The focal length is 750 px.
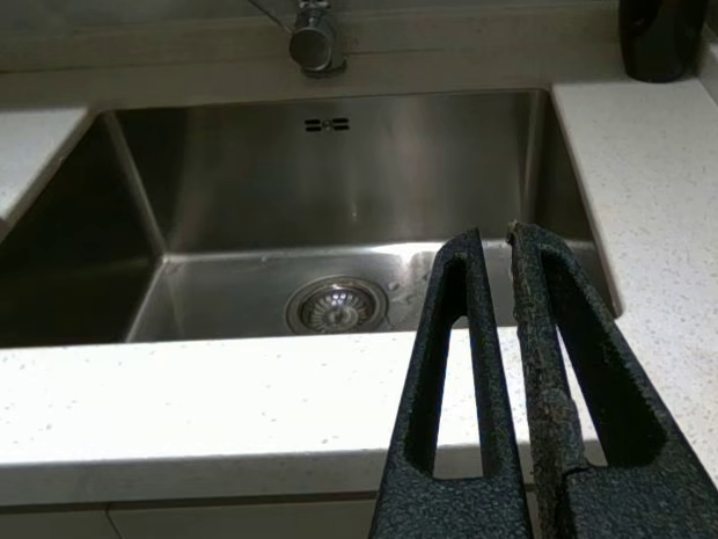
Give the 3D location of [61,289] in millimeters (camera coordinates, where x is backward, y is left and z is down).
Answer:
(-739, 275, 19)

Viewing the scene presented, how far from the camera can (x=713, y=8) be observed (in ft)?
2.36

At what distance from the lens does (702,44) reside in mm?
720

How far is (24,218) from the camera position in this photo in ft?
2.28

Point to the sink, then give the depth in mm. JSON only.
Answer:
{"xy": [327, 165], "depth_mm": 856}

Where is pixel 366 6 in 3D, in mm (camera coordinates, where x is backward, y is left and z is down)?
(-848, -11, -297)

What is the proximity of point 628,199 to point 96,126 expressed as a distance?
1.826 ft

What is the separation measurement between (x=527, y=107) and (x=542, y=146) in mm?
46

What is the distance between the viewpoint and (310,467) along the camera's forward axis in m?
0.44

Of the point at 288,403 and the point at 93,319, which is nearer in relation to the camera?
the point at 288,403

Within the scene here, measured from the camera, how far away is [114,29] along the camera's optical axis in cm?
88.6

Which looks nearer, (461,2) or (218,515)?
(218,515)

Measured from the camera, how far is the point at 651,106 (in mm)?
700

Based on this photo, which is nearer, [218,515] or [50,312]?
[218,515]

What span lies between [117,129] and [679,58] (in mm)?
598

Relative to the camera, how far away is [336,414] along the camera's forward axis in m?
0.45

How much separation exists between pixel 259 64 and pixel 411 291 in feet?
1.01

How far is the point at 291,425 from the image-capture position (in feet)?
1.47
